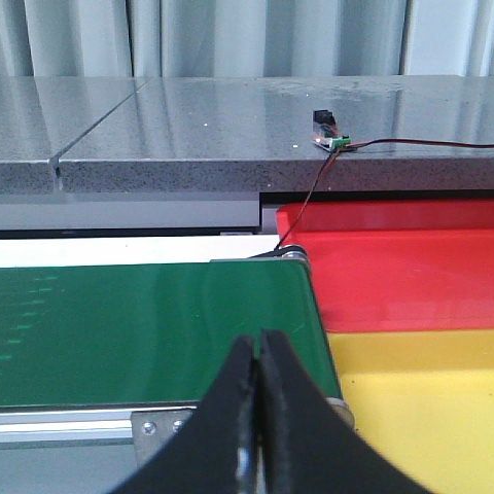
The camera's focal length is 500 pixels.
Q1. The yellow tray located at column 463, row 402 is the target. How far do I shift sideways and vertically to align?
A1. Right 0.139m, down 0.155m

Q2. how much to nudge the hand left or right for the red tray located at column 443, row 262
A2. Right 0.194m

Q3. What's the distance from my viewpoint to the red tray located at column 443, row 262?
A3. 0.524m

Q4. How much more must the gripper move forward for its fingers to be level with the yellow tray located at column 463, row 402?
A4. 0.181m

